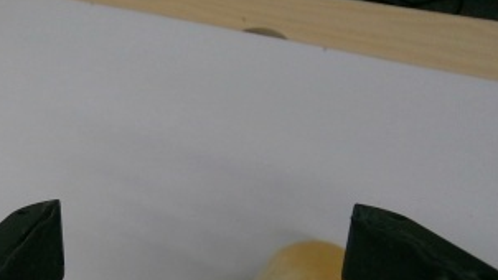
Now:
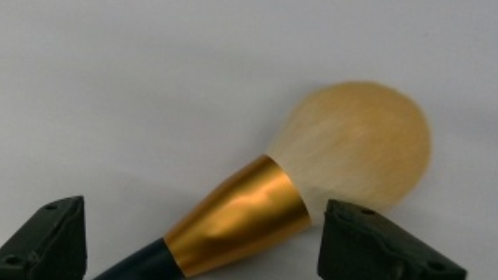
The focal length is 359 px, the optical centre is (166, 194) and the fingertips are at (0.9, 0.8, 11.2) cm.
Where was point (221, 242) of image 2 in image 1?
out of view
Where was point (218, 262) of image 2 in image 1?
out of view
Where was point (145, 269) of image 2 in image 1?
out of view
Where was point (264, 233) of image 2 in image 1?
out of view
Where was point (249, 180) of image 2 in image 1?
out of view
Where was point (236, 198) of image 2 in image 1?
out of view
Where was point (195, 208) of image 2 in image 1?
out of view
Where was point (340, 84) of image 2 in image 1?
[305, 242]
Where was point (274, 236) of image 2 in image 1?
out of view
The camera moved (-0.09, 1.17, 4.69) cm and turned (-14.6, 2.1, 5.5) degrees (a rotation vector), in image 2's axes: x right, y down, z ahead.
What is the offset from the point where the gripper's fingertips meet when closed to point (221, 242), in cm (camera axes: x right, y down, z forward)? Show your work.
Match in image 1: out of view, so can't triangulate
Estimated depth: about 11.9 cm
Right of the camera = (x - centre x) * depth / focal length = (221 - 166) * 11.9 / 359 = 1.8 cm
Down from the camera = (y - centre y) * depth / focal length = (242 - 194) * 11.9 / 359 = 1.6 cm
Offset = (right, down, depth) - fingertips = (1.8, 1.6, 11.9) - (0.9, 0.8, 11.2) = (0.9, 0.8, 0.7) cm
Between the fingers? yes
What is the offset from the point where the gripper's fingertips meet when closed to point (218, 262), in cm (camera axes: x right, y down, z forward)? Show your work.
Match in image 1: out of view, so can't triangulate
Estimated depth: about 12.3 cm
Right of the camera = (x - centre x) * depth / focal length = (218 - 166) * 12.3 / 359 = 1.8 cm
Down from the camera = (y - centre y) * depth / focal length = (262 - 194) * 12.3 / 359 = 2.3 cm
Offset = (right, down, depth) - fingertips = (1.8, 2.3, 12.3) - (0.9, 0.8, 11.2) = (0.9, 1.5, 1.1) cm
Between the fingers? maybe
